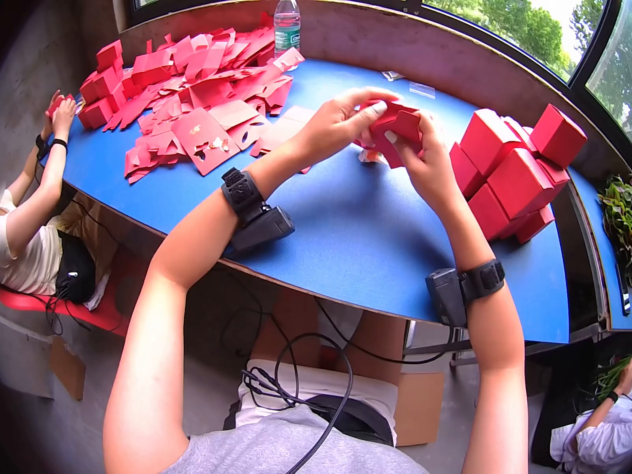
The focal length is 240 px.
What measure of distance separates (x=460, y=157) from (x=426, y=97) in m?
0.29

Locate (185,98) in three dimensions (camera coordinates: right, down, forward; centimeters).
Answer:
(-28.7, -28.7, 40.5)

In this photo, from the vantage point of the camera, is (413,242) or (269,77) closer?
(413,242)

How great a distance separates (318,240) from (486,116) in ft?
0.94

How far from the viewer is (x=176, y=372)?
0.20 meters

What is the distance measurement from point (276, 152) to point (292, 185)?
99 millimetres

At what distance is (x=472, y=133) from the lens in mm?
269

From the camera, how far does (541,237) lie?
12.45 inches

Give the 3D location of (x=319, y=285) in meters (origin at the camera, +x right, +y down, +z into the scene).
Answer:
(0.004, 0.057, 0.282)

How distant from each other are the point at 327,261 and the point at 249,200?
11.7 cm

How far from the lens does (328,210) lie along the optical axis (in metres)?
0.33

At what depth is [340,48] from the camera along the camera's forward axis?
1.725 feet

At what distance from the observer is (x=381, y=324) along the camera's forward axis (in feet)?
1.64

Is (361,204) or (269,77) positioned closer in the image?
(361,204)

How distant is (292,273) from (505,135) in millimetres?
330

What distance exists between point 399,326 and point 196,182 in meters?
0.53

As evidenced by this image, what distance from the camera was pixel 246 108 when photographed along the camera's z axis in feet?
1.30

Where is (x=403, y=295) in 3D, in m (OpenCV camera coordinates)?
(0.105, 0.072, 0.278)

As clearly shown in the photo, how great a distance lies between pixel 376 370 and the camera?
468 millimetres

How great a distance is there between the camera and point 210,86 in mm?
409
